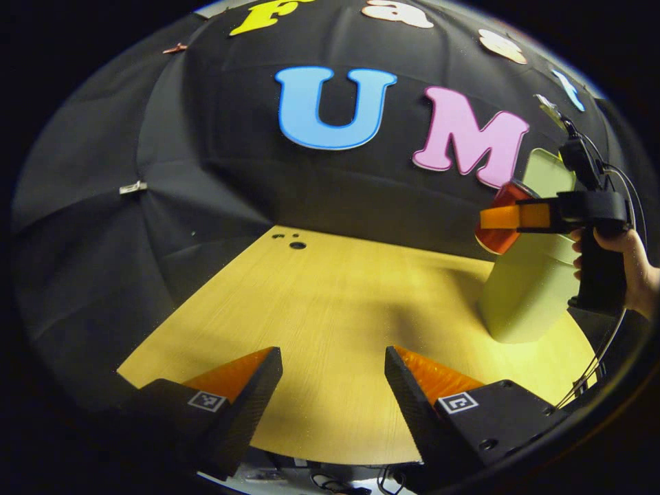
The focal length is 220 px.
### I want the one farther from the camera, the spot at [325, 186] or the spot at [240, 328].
the spot at [325, 186]

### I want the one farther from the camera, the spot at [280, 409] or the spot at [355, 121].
the spot at [355, 121]

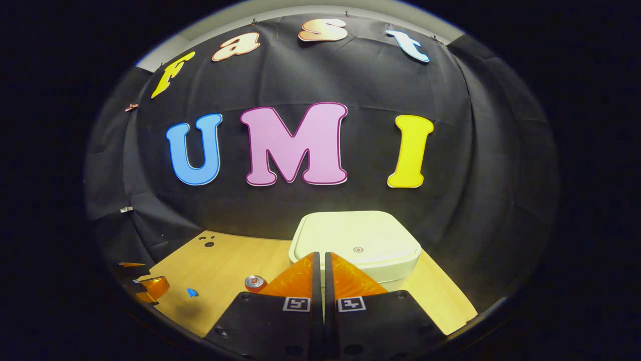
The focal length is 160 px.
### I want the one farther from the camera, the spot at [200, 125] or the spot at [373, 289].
the spot at [200, 125]

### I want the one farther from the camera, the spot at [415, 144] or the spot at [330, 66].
the spot at [415, 144]

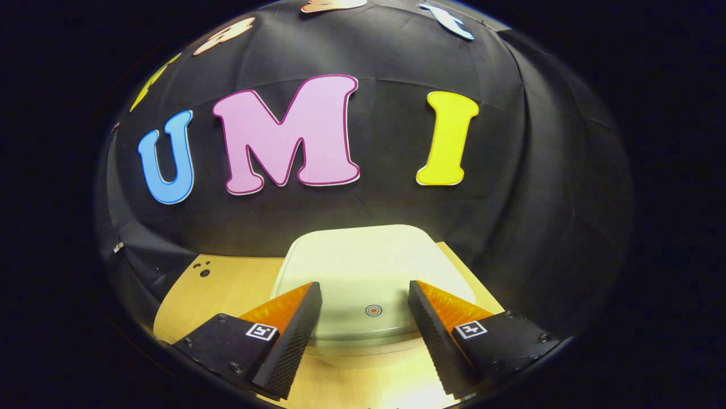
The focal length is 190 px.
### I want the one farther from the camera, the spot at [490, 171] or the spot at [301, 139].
the spot at [490, 171]

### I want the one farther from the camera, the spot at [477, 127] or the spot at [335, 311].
the spot at [477, 127]

